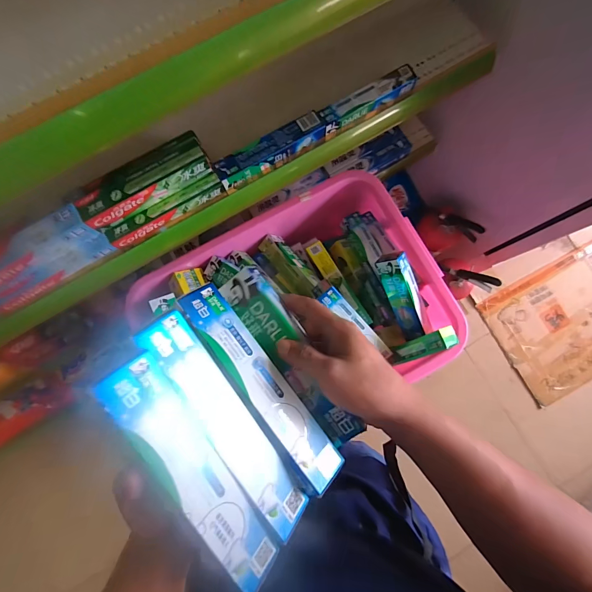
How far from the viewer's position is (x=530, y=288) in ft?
4.553

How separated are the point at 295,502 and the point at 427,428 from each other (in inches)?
4.96

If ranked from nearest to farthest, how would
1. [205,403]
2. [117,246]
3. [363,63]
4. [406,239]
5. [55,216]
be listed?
[205,403] < [55,216] < [117,246] < [406,239] < [363,63]

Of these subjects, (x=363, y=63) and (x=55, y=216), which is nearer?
(x=55, y=216)

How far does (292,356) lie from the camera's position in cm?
29.0

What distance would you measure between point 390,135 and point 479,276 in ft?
1.460

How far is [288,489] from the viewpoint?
0.272 m

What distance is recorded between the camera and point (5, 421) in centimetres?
104.4

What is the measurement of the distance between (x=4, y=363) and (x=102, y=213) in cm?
55.4

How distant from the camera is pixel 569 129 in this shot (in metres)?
0.905

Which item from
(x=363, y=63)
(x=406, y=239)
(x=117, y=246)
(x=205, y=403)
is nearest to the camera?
(x=205, y=403)

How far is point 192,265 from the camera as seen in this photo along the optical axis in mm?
643

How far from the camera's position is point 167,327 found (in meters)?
0.235

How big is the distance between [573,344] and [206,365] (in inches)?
63.79

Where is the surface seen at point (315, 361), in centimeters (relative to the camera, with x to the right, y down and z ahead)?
(1.6, 5.5, 27.4)

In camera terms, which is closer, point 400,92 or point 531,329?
point 400,92

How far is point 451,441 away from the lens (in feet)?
0.841

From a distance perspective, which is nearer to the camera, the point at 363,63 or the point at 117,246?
the point at 117,246

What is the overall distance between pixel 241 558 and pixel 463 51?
84.1 centimetres

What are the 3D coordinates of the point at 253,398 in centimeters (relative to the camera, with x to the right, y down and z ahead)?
(-3.6, 8.6, 27.4)

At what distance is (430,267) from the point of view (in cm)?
60.1

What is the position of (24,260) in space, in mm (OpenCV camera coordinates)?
(-400, -53, 482)

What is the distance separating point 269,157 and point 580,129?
2.951ft
